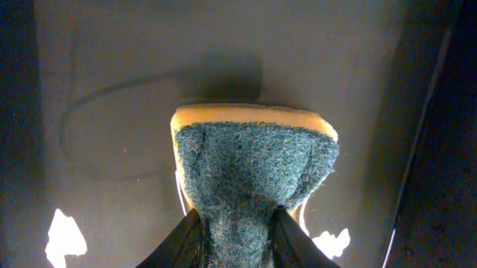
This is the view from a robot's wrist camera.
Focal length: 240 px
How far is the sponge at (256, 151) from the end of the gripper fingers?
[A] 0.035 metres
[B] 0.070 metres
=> [A] 0.035 metres
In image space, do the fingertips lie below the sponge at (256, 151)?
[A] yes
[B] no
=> [A] yes
